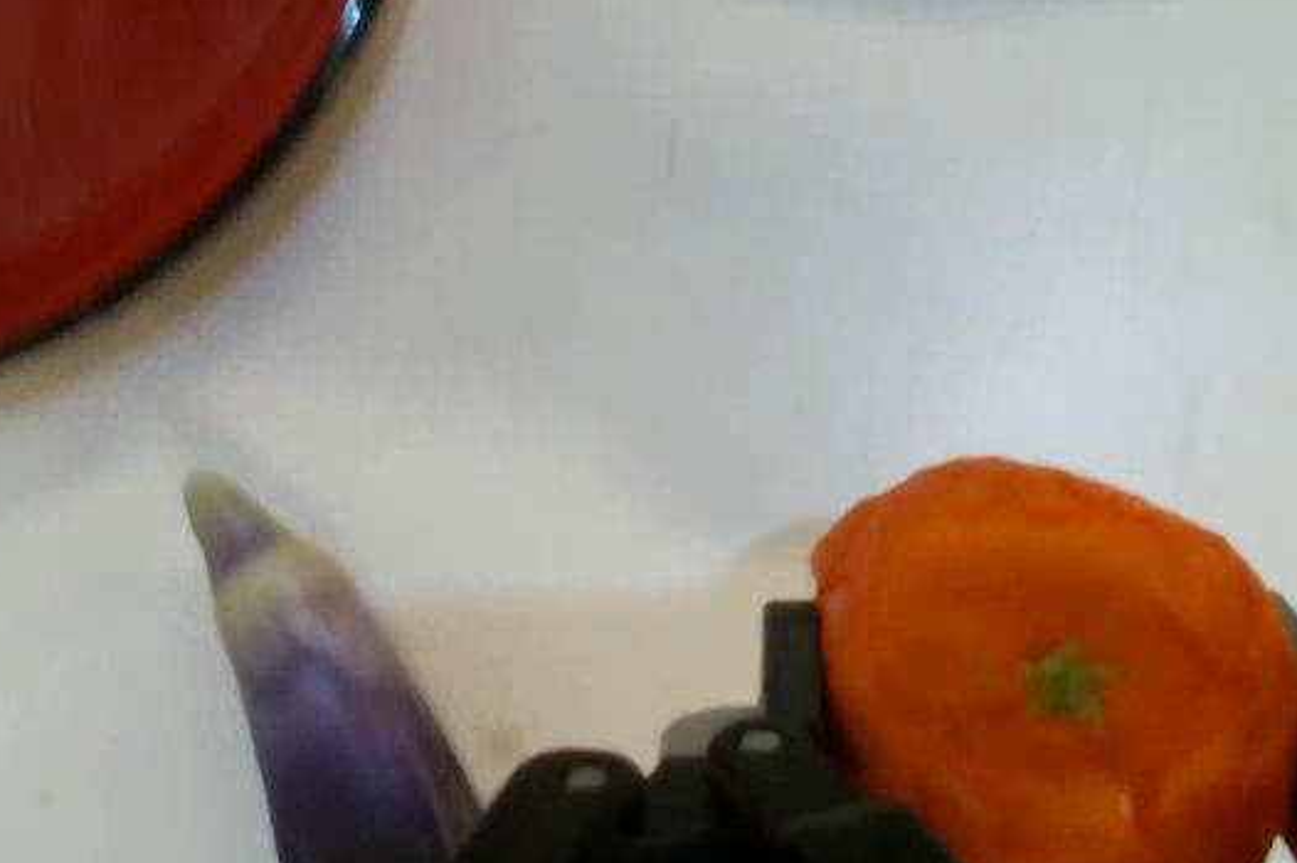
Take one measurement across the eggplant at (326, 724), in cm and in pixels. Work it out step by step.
Real span ≈ 3.0 cm
Edge pixels: (255, 743), (422, 700)
Apparent span = sqrt((422 - 255)^2 + (743 - 700)^2) = 172 px
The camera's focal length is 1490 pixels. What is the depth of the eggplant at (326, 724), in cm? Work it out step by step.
Depth = focal length * real span / apparent span = 1490 * 3.0 / 172 = 26.0 cm
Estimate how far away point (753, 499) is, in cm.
29.0
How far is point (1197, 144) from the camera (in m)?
0.294
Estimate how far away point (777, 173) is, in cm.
29.5
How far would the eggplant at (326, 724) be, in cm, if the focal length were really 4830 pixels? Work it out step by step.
Depth = focal length * real span / apparent span = 4830 * 3.0 / 172 = 84.2 cm
